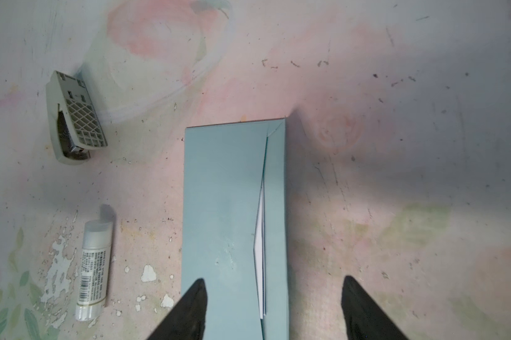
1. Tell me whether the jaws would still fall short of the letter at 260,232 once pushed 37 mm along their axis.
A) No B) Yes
B)
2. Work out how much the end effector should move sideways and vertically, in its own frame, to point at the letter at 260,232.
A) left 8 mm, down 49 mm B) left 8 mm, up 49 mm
A)
